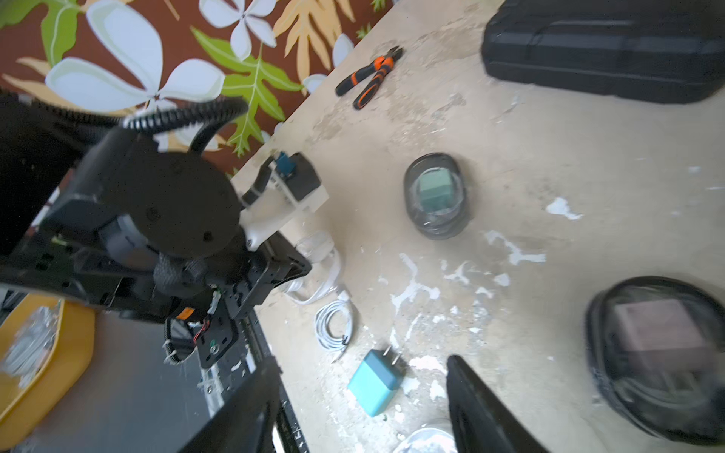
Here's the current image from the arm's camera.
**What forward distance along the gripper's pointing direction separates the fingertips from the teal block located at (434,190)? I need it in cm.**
~24.2 cm

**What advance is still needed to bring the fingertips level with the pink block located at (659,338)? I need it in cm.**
~7.2 cm

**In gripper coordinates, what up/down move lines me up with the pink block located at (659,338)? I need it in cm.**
down 6.5 cm

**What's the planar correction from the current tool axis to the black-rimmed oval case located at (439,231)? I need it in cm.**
right 9.4 cm and down 5.8 cm

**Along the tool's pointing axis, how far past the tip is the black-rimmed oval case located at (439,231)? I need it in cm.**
~21.4 cm

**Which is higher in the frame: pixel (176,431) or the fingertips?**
the fingertips

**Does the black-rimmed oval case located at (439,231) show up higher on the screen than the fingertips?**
yes

